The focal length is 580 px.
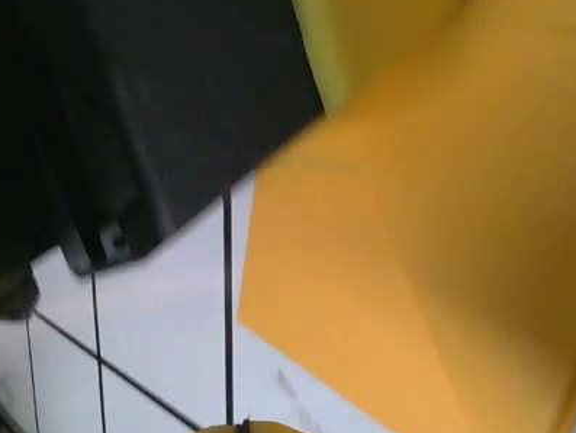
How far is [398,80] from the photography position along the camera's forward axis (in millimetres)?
127

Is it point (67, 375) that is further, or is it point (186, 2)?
point (67, 375)

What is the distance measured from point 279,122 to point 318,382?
90 mm

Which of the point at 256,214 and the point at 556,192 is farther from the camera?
the point at 256,214

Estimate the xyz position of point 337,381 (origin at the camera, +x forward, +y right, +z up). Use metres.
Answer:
(0.151, 0.013, -0.043)

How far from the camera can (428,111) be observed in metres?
0.122

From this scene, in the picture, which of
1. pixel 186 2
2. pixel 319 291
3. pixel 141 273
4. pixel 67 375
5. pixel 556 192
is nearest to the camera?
pixel 186 2

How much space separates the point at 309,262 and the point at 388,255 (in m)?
0.026

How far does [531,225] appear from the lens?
0.359 feet

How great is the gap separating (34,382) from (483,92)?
1.076 feet

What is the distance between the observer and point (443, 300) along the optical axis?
0.125 meters

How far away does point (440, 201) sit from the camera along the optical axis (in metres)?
0.123

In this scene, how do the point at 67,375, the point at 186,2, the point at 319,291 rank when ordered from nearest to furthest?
the point at 186,2 < the point at 319,291 < the point at 67,375

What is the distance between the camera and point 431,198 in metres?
0.124

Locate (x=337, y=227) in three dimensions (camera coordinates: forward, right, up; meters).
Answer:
(0.145, 0.012, -0.003)

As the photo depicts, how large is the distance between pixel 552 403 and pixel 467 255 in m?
0.032

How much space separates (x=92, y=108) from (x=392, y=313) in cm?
8.1

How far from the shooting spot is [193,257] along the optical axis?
0.192m

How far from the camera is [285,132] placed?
91mm

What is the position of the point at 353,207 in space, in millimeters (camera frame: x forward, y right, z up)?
(140, 15, 2)

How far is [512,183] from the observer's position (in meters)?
0.112

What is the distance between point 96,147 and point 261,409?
111 mm

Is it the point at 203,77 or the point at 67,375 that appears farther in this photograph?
the point at 67,375
